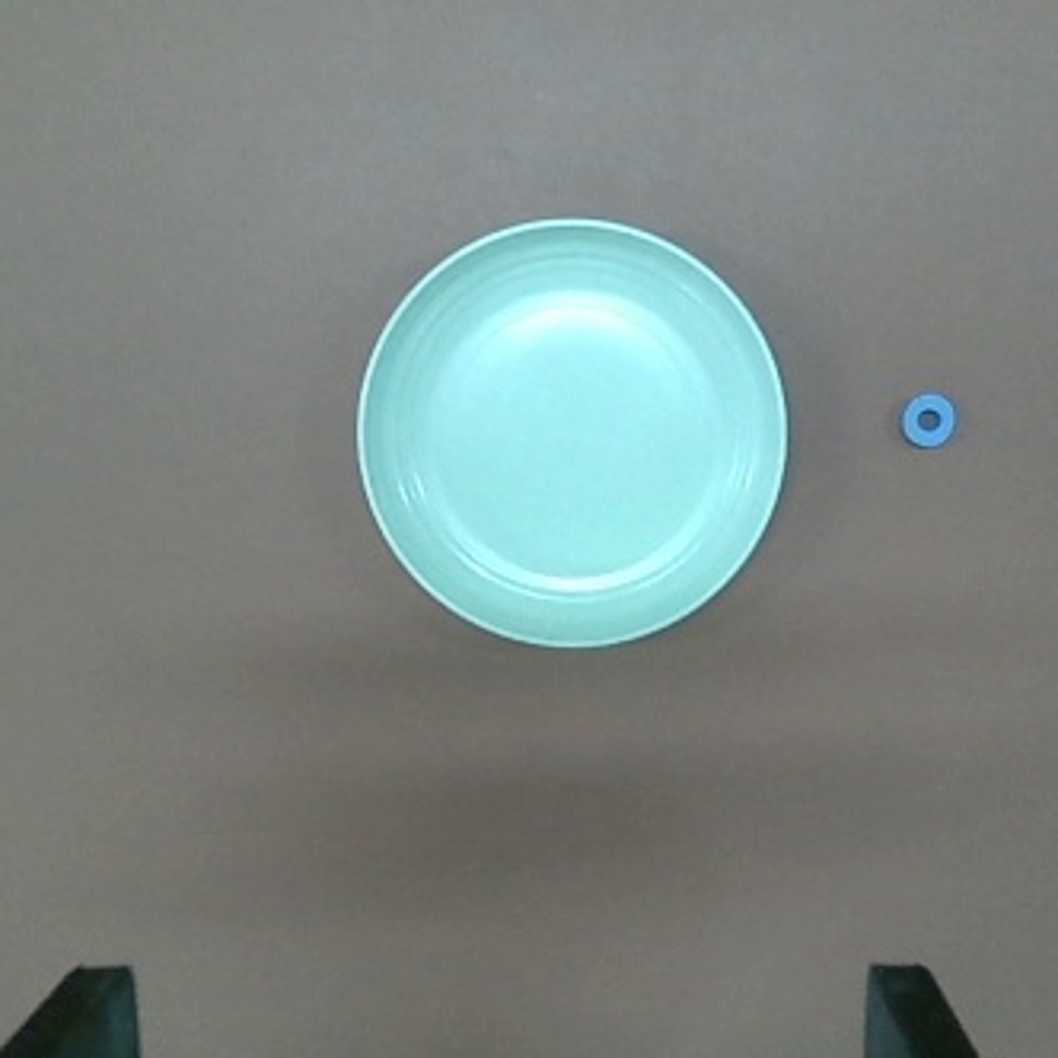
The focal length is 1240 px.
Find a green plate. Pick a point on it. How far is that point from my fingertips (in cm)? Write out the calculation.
Where the fingertips would meet: at (505, 993), depth ≈ 16.4 cm
Green plate: at (568, 393), depth ≈ 58.2 cm
Forward = object depth - fingertip depth = 58.2 - 16.4 = 41.8 cm
Right of the fingertips ≈ 0.3 cm
Down from the fingertips ≈ -12.5 cm
Straight-line distance = √(forward² + right² + down²) = √(41.8² + 0.3² + (-12.5)²) = 43.6 cm
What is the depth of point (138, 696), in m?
0.611
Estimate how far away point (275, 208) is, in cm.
57.5
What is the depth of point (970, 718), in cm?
61.3
